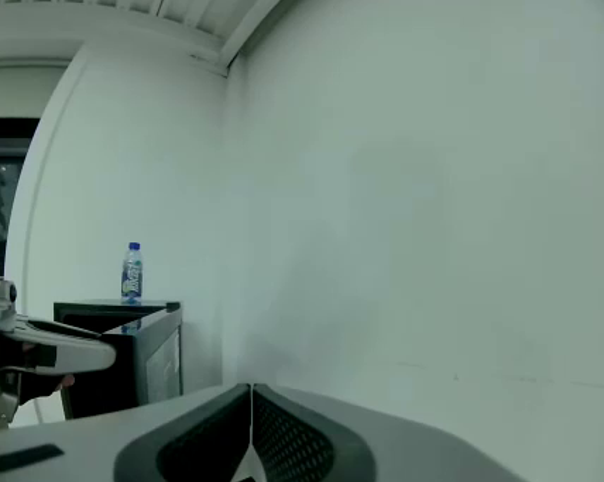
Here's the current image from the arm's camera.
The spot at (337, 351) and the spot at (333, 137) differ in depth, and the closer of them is the spot at (337, 351).
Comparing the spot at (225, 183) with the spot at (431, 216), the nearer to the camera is the spot at (431, 216).
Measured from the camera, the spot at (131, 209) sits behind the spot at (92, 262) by 0.17 meters.
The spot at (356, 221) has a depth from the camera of 0.58 meters.
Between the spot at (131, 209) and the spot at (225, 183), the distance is 0.50 meters.
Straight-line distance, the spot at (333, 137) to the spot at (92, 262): 1.05 meters.
